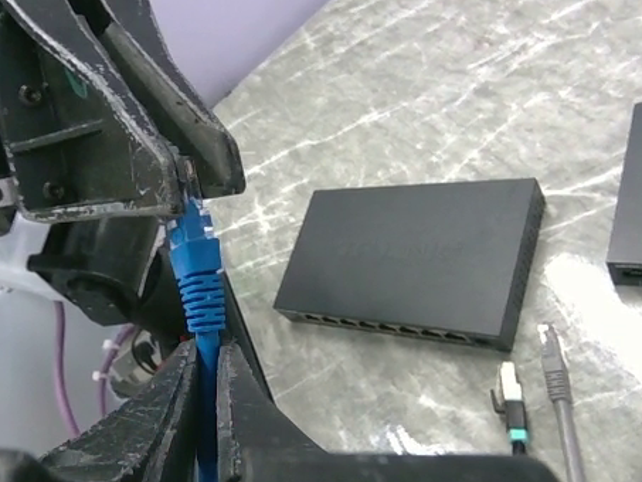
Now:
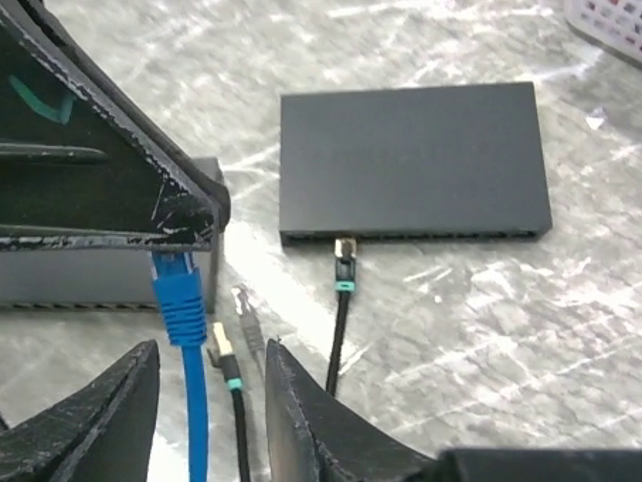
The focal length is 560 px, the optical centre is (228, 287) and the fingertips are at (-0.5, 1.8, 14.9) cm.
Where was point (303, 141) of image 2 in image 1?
out of view
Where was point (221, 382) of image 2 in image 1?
[503, 430]
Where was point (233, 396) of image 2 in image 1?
[513, 448]
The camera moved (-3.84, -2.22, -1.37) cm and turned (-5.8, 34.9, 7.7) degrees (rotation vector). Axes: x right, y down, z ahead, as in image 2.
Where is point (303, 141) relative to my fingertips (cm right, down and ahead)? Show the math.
In image 1: out of view, so can't triangulate
Depth by eye ~ 36.0 cm
Right of the camera = (x - centre x) * depth / focal length = (303 - 228) * 36.0 / 560 = 4.8 cm
Down from the camera = (y - centre y) * depth / focal length = (141 - 287) * 36.0 / 560 = -9.4 cm
From the fingertips = (right, down, depth) - fingertips = (4.8, -9.4, 36.0) - (-0.5, 1.8, 14.9) = (5.3, -11.2, 21.1) cm
Would closing now pinch that exact spot? no
